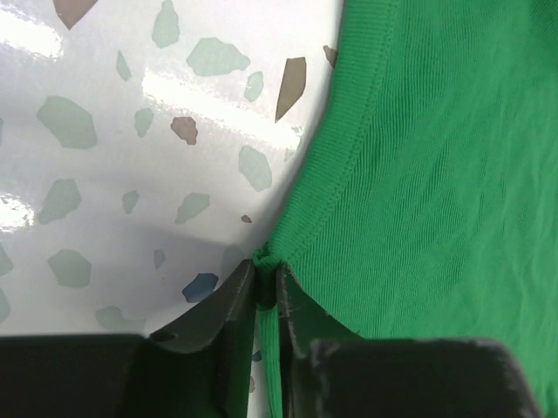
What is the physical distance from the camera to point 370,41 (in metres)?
0.14

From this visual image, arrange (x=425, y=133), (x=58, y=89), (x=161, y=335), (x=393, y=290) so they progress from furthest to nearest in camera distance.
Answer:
(x=393, y=290) → (x=425, y=133) → (x=58, y=89) → (x=161, y=335)

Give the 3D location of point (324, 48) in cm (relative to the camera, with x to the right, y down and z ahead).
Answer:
(1.6, -6.7, 13.8)

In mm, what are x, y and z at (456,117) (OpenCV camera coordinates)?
(89, -49, 174)

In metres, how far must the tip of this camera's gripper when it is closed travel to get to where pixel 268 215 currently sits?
0.02

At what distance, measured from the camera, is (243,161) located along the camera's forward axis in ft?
0.45

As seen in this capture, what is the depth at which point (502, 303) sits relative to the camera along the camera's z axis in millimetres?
257

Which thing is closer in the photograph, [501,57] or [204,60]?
[204,60]

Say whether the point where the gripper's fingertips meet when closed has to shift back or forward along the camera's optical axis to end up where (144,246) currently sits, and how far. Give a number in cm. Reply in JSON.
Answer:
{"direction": "back", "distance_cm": 2.0}

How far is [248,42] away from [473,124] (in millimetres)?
131

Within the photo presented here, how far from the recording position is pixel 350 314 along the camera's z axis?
0.592 ft

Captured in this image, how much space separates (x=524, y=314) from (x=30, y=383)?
34.7 centimetres

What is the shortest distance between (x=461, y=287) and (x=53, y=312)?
22.3 cm

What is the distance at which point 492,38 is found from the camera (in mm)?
171

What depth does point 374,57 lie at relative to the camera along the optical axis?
0.14 meters

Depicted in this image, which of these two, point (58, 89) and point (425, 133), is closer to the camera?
point (58, 89)

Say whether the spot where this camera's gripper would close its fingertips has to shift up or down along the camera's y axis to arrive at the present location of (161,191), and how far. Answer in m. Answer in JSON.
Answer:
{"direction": "up", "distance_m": 0.032}

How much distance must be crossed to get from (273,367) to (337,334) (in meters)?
0.10

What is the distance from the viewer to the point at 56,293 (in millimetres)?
118

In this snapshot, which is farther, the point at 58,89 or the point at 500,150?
the point at 500,150

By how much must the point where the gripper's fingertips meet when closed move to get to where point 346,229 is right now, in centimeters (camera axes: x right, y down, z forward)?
(3.8, -1.6, 1.5)

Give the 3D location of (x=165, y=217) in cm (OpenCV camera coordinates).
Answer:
(-4.5, 0.2, 12.8)

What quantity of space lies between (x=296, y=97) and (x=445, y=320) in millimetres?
177

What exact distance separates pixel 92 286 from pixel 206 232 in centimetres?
4.5

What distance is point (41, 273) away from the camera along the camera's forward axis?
11.4 centimetres

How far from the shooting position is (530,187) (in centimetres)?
23.2

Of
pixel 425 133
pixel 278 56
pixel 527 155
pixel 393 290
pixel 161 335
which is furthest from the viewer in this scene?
pixel 527 155
